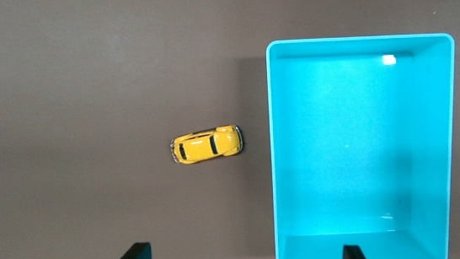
Along whichever side is longest, how long is the yellow beetle car near 200,145?
Approx. 11.3 centimetres.
Grasp planning: width of the yellow beetle car near 200,145?
Approx. 4.4 centimetres.
Give the depth of the turquoise bin near 362,105 relative to the camera.
Approx. 51.8 centimetres.
Distance between the yellow beetle car near 200,145 and the turquoise bin near 362,105 please
Approx. 26.1 centimetres.
